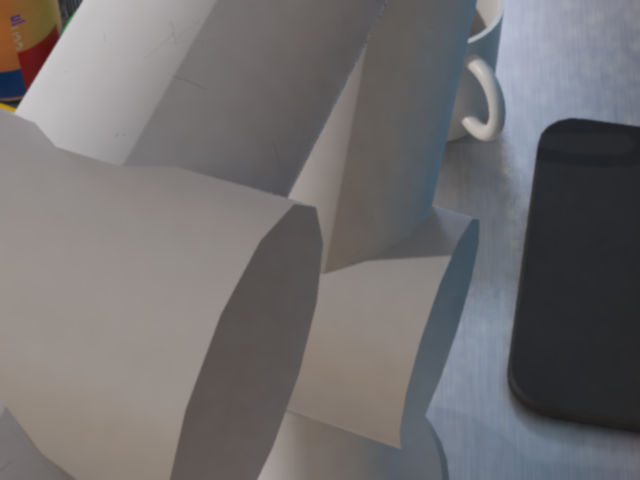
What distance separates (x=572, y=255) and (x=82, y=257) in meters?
0.560

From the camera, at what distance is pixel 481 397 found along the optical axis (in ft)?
2.650

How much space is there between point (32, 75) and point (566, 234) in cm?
35.7

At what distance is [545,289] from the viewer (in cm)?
84.0

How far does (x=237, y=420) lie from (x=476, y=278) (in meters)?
0.504

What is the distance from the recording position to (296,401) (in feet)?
1.916

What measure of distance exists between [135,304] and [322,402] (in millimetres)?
256

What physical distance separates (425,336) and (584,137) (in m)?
0.389

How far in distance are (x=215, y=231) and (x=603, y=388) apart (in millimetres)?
503

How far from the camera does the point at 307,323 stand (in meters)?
0.410

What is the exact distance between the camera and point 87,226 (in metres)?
0.339

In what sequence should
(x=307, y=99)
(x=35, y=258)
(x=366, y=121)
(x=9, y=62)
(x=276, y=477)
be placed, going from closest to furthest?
1. (x=35, y=258)
2. (x=307, y=99)
3. (x=366, y=121)
4. (x=276, y=477)
5. (x=9, y=62)

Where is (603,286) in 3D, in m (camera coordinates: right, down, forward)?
(0.167, 0.027, 0.841)

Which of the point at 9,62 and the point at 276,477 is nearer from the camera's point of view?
the point at 276,477

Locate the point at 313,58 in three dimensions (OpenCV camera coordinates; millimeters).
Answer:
(-2, -50, 393)

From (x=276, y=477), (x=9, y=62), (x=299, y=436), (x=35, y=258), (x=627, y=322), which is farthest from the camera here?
(x=9, y=62)

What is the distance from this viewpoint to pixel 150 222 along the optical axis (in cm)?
34.0

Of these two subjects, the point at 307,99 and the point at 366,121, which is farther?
the point at 366,121

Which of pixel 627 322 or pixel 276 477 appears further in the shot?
pixel 627 322

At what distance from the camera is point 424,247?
56.2cm

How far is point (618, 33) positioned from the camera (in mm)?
979

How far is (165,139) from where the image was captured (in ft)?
1.196

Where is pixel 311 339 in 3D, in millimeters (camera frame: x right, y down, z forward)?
(-3, 39, 560)
